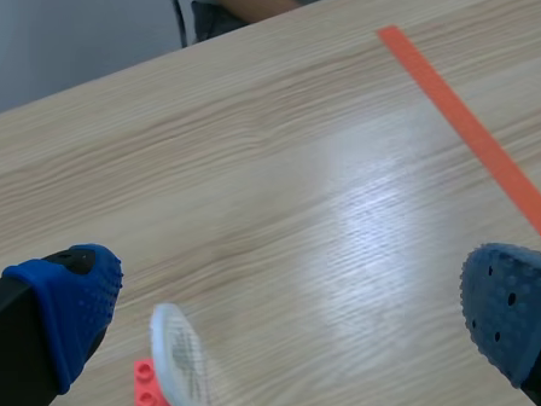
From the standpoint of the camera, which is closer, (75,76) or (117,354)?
(117,354)

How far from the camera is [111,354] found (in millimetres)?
287

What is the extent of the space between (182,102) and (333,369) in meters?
0.251

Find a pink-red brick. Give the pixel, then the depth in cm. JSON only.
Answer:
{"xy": [146, 388], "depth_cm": 25.8}

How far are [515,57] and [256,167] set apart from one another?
9.04 inches

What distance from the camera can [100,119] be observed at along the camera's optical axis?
0.403m

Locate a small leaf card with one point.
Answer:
(180,365)

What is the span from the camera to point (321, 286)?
0.302 m

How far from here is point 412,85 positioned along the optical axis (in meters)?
0.391

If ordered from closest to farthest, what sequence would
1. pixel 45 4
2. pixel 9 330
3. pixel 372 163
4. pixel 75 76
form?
pixel 9 330 → pixel 372 163 → pixel 45 4 → pixel 75 76

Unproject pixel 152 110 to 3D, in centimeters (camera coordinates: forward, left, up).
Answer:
(40.3, 9.9, 7.7)

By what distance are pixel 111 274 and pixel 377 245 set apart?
0.773ft

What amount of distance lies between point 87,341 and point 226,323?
201 mm

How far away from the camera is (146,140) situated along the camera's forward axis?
0.384 m

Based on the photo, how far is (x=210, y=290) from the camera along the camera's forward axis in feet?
1.006

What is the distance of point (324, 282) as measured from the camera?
0.304 m

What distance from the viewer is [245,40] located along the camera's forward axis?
0.440m

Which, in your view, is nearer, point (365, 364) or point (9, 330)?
point (9, 330)

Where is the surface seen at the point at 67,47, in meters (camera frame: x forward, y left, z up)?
(0.959, 0.407, 0.309)
